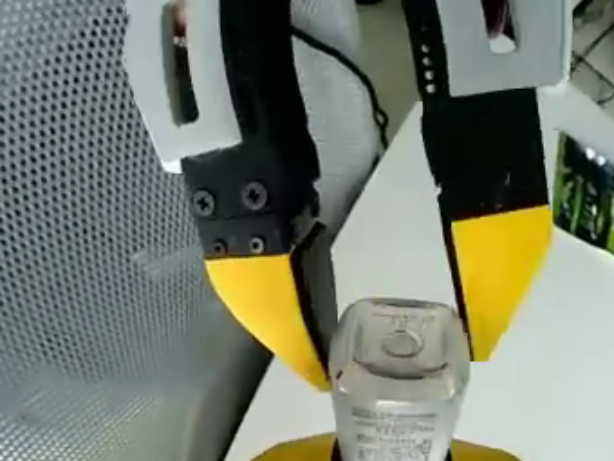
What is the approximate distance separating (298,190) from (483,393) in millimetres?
244

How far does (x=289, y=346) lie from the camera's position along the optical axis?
0.263ft

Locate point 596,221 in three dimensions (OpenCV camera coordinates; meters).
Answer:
(0.272, -0.015, 0.288)

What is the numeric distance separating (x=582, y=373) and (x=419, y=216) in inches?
7.87

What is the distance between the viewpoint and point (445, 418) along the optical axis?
6.3cm

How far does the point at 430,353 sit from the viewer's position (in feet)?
0.227

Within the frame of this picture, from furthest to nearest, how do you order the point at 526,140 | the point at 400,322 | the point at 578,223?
the point at 578,223
the point at 400,322
the point at 526,140

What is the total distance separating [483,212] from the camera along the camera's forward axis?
61 mm

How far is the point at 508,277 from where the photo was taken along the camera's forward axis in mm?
65

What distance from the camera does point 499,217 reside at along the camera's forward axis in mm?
61

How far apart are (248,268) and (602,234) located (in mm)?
358

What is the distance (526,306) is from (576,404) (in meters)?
0.104

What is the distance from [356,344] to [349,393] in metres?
0.010

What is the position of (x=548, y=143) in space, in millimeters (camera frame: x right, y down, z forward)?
(227, -90, 310)

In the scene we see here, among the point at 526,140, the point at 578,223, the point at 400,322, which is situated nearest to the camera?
the point at 526,140

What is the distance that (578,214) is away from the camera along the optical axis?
0.288m

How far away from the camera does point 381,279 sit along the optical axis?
10.15 inches

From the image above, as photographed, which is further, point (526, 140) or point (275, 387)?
point (275, 387)

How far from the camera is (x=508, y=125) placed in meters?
0.055

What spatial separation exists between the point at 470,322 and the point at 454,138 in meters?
0.039

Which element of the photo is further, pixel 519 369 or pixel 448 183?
pixel 519 369

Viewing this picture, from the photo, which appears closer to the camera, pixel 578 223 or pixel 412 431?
pixel 412 431

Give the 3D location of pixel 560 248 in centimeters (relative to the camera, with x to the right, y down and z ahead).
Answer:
(21.7, 1.2, 27.8)
